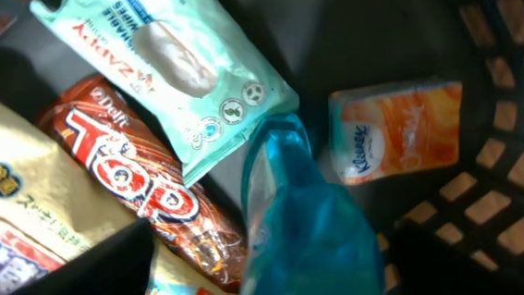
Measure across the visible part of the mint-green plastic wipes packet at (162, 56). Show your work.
Real size ≈ 6.5 cm
Endpoints: (124, 89), (221, 7)
Size in pixels = √((221 − 124)² + (89 − 7)²) = 127 px
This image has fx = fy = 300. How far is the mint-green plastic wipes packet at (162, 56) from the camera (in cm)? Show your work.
Depth = focal length × real size ÷ size in pixels = 300 × 6.5 ÷ 127 = 15.4 cm
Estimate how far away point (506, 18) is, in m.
0.149
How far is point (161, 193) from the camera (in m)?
0.180
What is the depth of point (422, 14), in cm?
17.8
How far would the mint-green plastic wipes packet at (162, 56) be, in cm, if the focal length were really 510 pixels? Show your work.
Depth = focal length × real size ÷ size in pixels = 510 × 6.5 ÷ 127 = 26.1 cm
